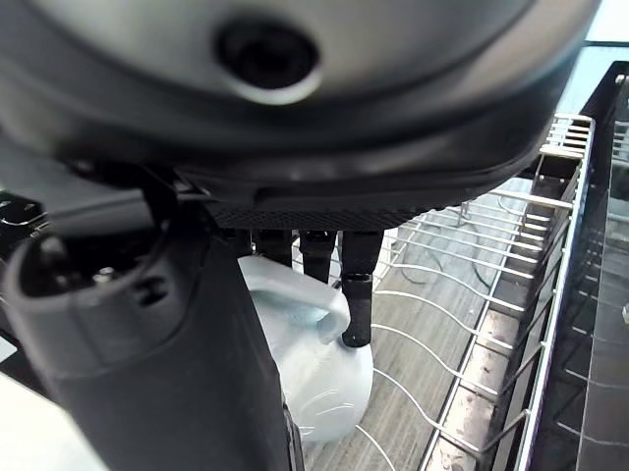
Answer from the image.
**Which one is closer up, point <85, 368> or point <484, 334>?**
point <85, 368>

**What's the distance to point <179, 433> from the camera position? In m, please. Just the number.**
0.054

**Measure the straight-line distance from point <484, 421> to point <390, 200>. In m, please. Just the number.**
0.203

